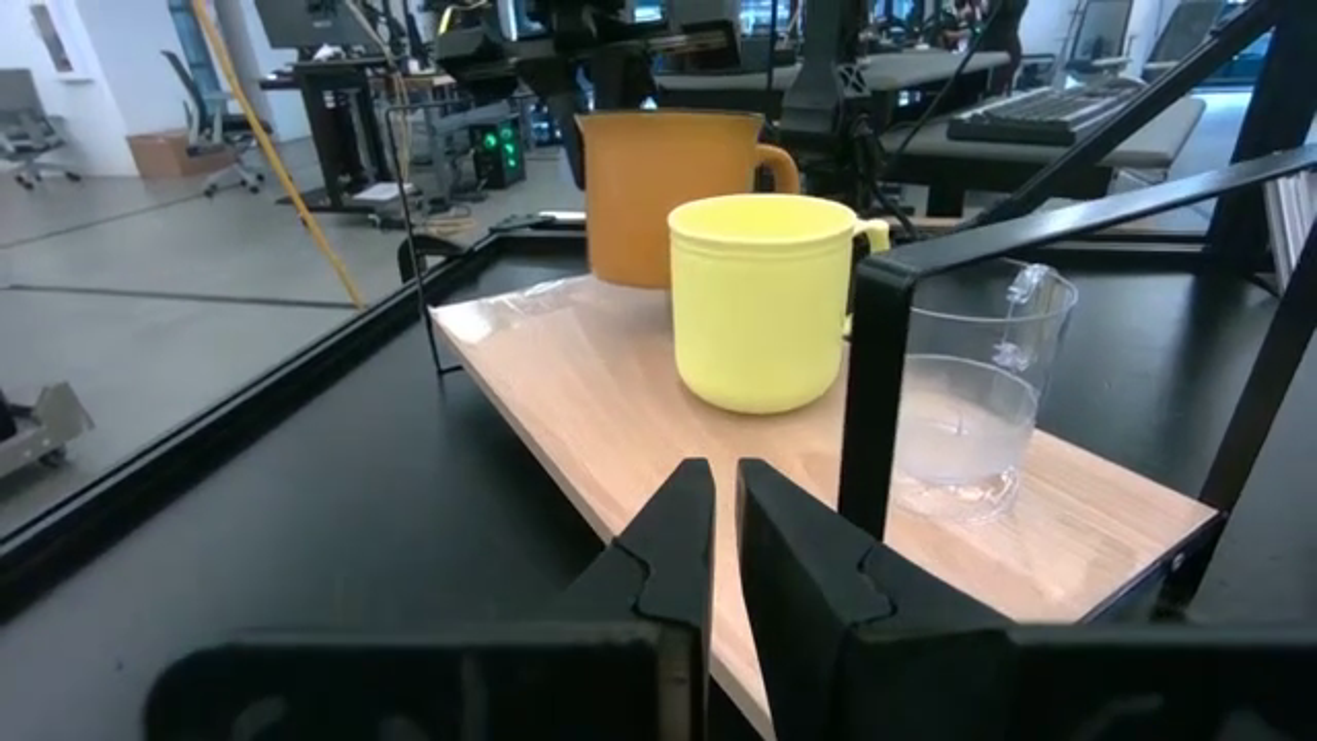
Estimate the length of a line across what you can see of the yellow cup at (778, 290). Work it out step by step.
Physical size ~ 11.4 cm
Endpoints: (778, 194), (778, 412)
Size in the image = 412 - 194 = 218 px
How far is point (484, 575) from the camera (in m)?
0.308
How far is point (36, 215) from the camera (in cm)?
455.5
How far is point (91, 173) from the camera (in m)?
5.269
